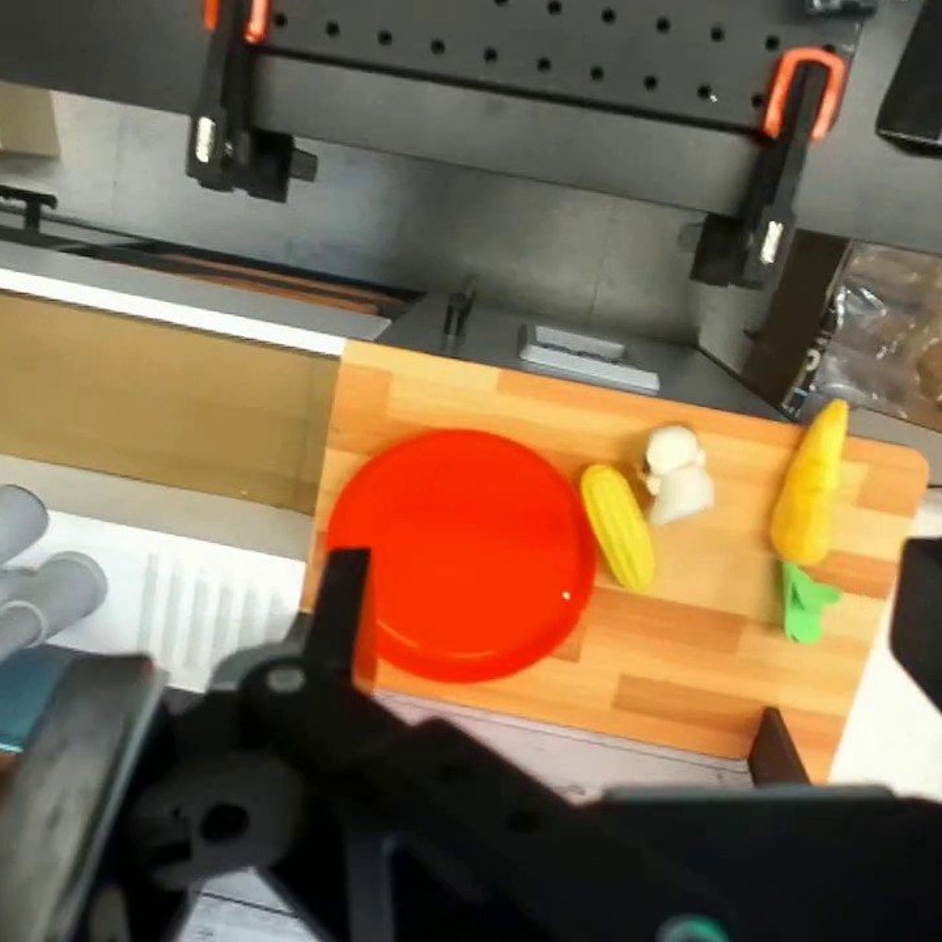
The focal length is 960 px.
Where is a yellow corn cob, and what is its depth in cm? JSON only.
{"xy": [607, 495], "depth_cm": 62.5}
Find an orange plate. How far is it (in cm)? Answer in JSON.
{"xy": [461, 508], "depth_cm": 65.4}
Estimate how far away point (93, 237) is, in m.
1.183
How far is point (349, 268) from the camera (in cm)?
124.3
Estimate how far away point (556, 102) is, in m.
0.477
